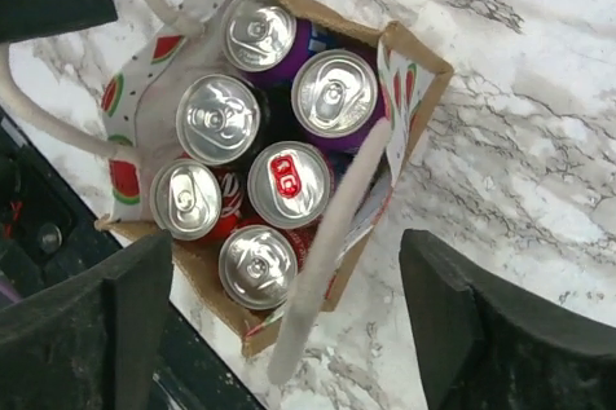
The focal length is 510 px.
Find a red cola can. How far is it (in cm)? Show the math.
Location: (194, 198)
Endpoints: (150, 188), (240, 217)
Apparent span = √((240 − 150)² + (217 − 188)²) = 95 px
Real span ≈ 6.5 cm
Distance from the camera = focal length × real span / apparent span = 510 × 6.5 / 95 = 34.9 cm
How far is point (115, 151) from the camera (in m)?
0.329
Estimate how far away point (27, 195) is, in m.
0.531
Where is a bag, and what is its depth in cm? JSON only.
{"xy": [140, 101], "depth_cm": 35.6}
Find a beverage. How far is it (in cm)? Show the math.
Location: (265, 42)
Endpoints: (233, 0), (300, 67)
Apparent span = √((300 − 233)² + (67 − 0)²) = 95 px
Real span ≈ 6.2 cm
Distance from the camera = focal length × real span / apparent span = 510 × 6.2 / 95 = 33.3 cm
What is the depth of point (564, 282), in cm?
37.4
